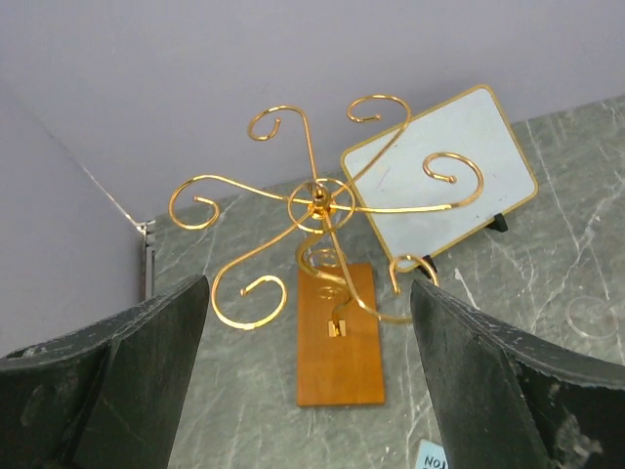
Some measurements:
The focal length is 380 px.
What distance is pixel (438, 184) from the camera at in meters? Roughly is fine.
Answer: 0.61m
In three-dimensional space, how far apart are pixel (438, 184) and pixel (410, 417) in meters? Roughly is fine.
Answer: 0.35m
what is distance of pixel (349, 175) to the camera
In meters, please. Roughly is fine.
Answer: 0.59m
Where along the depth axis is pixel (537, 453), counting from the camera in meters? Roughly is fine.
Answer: 0.07m
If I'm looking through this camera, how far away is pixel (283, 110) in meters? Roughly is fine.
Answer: 0.63m
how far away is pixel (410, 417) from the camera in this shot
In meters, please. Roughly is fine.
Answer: 0.51m
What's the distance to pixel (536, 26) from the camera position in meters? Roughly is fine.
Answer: 0.60m
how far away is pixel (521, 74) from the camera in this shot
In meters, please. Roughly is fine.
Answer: 0.68m
